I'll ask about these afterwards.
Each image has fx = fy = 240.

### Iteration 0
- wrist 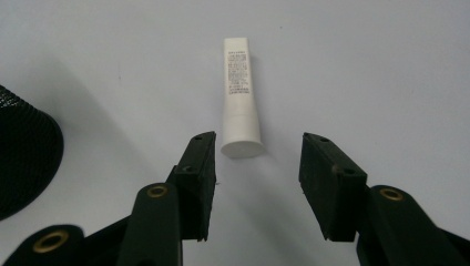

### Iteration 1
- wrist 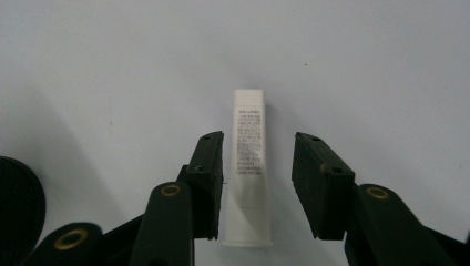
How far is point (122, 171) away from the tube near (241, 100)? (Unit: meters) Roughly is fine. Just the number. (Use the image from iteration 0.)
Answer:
0.09
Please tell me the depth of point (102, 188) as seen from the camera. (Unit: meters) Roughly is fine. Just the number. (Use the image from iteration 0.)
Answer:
0.16

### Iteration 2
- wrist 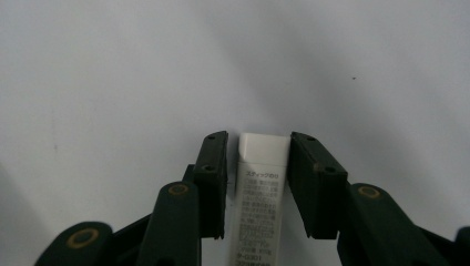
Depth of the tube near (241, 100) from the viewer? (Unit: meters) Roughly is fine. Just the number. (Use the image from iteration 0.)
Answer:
0.15
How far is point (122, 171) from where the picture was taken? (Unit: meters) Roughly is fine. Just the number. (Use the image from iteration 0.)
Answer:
0.16
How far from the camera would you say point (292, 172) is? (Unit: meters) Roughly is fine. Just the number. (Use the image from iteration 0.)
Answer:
0.16
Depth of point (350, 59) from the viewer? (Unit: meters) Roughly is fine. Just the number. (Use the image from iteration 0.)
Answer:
0.20
